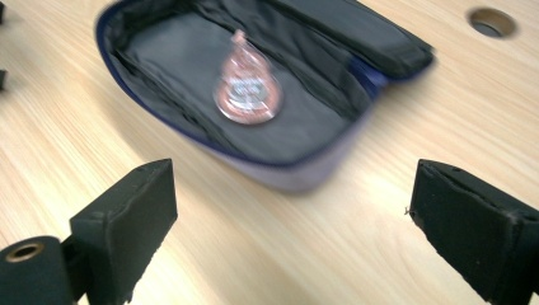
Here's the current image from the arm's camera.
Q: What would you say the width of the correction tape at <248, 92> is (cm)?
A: 5.1 centimetres
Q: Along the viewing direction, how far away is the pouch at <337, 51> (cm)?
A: 21.0 centimetres
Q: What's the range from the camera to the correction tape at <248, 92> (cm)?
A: 22.9 centimetres
